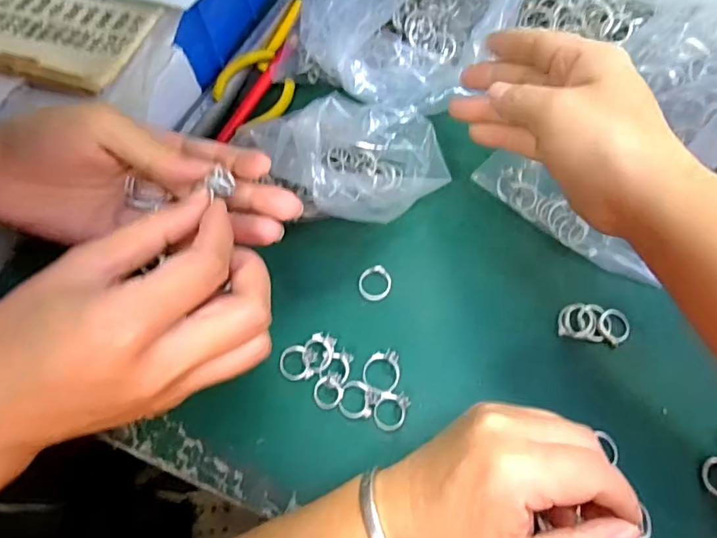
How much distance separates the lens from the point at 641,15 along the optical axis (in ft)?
1.160

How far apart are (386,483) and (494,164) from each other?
0.733 feet

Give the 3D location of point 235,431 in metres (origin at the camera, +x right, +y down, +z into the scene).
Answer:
(-0.072, 0.096, 0.324)

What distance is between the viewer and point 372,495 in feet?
0.849

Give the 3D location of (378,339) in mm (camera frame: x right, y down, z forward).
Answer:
(14, 44, 337)

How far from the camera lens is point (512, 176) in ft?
1.180

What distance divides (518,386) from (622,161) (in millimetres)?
161

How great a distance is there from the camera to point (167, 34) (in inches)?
12.62

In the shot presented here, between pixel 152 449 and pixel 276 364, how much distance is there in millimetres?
84

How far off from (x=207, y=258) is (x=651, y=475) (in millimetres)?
274

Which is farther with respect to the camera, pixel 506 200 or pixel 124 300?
pixel 506 200

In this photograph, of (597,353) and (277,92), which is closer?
(597,353)

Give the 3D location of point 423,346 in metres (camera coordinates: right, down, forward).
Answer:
(0.042, 0.049, 0.335)

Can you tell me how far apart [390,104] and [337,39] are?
0.187 feet

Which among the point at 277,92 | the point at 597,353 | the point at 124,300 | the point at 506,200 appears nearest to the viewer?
the point at 124,300

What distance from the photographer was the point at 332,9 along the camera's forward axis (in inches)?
13.21

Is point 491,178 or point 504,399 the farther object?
point 491,178

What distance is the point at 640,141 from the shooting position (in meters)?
0.211

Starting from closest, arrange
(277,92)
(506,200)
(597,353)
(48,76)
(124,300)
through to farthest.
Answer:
1. (124,300)
2. (48,76)
3. (597,353)
4. (506,200)
5. (277,92)

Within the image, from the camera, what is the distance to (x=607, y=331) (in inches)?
12.92

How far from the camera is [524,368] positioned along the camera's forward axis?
325 mm

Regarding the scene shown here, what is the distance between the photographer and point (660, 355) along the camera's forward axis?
0.323 meters

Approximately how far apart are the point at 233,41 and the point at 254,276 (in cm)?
26.6
